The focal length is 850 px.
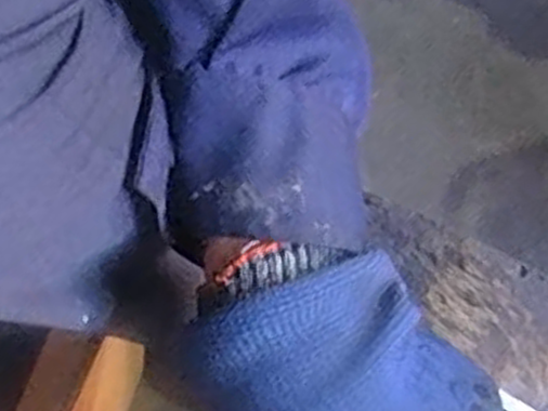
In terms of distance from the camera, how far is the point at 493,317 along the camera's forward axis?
0.34 metres

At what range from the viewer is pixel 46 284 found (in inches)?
9.71

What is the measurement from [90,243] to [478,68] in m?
0.49

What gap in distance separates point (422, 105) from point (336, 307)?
0.44m

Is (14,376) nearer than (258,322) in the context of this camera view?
No

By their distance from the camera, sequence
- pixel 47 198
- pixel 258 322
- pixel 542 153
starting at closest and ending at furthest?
pixel 47 198, pixel 258 322, pixel 542 153

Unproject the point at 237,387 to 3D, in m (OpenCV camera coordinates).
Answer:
(-0.010, 0.050, 0.245)

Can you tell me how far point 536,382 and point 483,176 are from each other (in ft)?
1.11

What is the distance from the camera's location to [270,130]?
0.26 meters

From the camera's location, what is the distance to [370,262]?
0.27 m

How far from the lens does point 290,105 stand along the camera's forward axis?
258 millimetres

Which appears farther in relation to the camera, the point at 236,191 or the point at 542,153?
the point at 542,153

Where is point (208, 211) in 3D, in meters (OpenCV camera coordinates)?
(-0.019, 0.001, 0.259)

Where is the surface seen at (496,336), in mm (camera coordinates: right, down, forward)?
(88, 52, 338)

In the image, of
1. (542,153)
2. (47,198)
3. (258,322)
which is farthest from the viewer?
(542,153)

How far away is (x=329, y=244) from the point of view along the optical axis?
25.9 cm

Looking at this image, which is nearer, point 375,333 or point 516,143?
point 375,333

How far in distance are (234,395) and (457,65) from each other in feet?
1.60

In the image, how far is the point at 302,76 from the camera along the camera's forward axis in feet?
0.85

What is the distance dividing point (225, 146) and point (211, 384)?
6.8cm

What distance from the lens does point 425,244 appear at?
13.78 inches

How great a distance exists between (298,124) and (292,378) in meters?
0.07

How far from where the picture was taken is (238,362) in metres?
0.24
